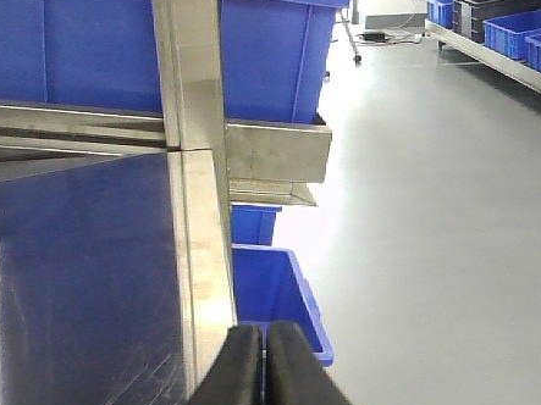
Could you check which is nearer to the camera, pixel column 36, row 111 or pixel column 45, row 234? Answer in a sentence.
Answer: Depth-wise, of pixel column 36, row 111 and pixel column 45, row 234, the nearer is pixel column 45, row 234.
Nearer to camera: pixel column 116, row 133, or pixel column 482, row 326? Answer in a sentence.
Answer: Measured from the camera, the closer of pixel column 116, row 133 and pixel column 482, row 326 is pixel column 116, row 133.
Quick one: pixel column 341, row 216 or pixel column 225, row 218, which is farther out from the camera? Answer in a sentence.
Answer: For pixel column 225, row 218 versus pixel column 341, row 216, the deeper object is pixel column 341, row 216.
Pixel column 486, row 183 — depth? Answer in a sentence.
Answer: Seen from the camera, pixel column 486, row 183 lies at a depth of 96.3 inches.
